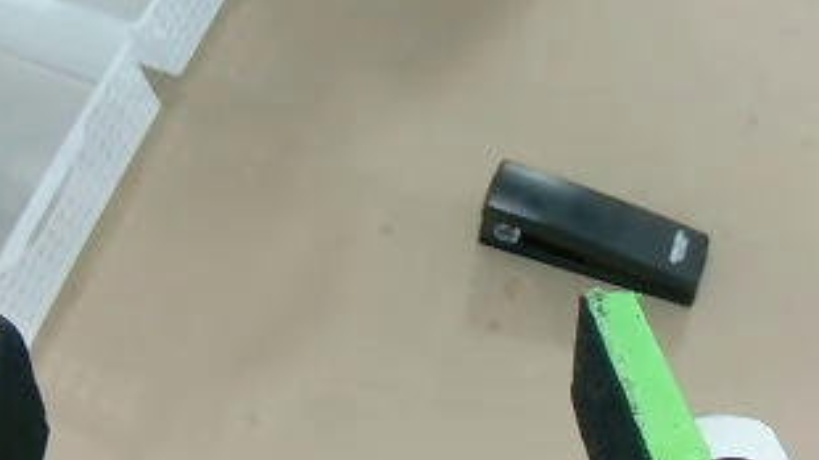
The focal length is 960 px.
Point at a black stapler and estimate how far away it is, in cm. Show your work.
Location: (542, 215)
Edges: (488, 199), (701, 270)
Size in the image = sqrt((701 - 488)**2 + (270 - 199)**2) = 225 px
True size ~ 11.0 cm
Depth = focal length * true size / size in the image = 960 * 11.0 / 225 = 46.9 cm
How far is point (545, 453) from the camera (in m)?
0.45
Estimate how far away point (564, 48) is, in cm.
55.7
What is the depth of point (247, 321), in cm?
51.2
